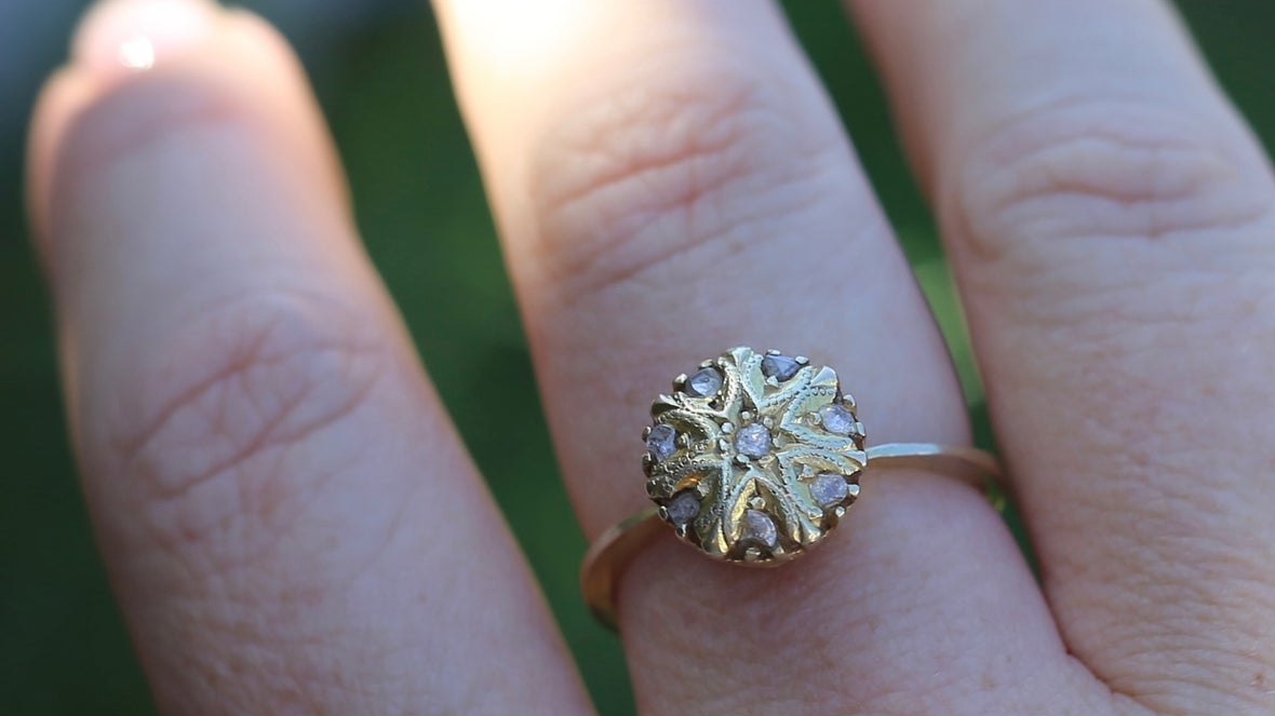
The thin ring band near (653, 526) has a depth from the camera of 11cm.
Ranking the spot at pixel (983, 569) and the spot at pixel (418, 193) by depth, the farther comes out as the spot at pixel (418, 193).
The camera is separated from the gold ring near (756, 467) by 11cm.
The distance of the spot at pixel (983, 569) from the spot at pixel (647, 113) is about 3cm.
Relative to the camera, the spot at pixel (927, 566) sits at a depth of 11cm.
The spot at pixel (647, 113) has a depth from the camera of 12cm.
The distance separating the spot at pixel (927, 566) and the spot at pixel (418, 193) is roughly 7cm.
